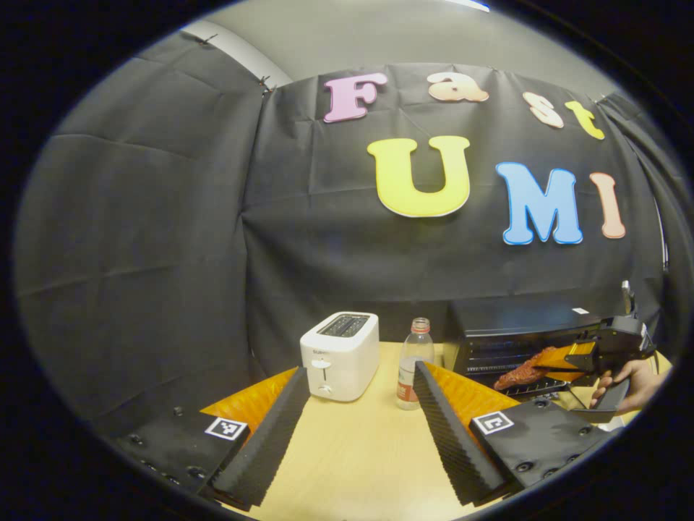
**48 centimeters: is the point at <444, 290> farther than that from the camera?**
yes

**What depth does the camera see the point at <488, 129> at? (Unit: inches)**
23.8 inches

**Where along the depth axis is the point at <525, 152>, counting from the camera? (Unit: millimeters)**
563 millimeters

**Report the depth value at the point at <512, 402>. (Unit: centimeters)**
6.7 centimeters

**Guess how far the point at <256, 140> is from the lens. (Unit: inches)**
32.1 inches

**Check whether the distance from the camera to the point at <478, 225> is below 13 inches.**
no

